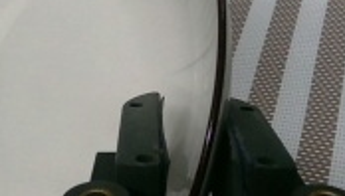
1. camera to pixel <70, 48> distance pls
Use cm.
15.7
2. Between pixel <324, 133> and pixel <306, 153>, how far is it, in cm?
1.0
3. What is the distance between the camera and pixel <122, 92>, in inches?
5.3
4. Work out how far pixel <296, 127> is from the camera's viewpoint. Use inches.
6.3
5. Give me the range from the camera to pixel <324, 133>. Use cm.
15.6
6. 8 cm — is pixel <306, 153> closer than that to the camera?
No
